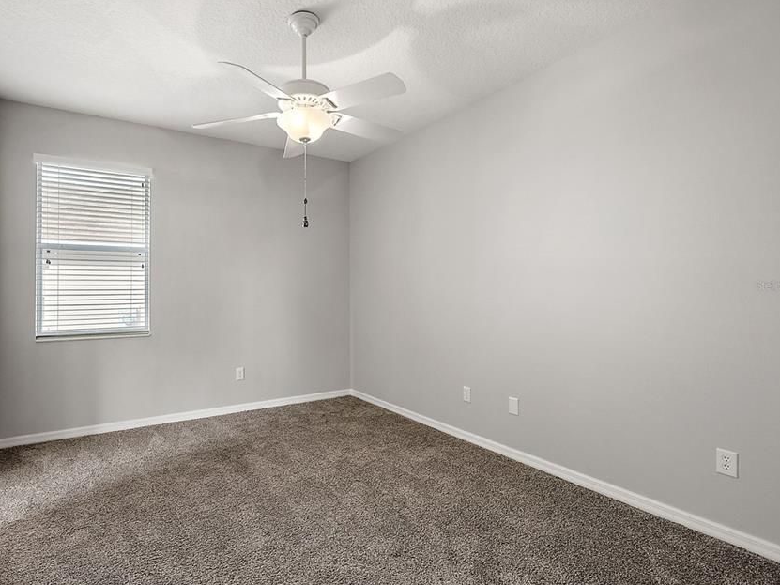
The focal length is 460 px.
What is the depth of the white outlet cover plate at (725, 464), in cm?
219.7
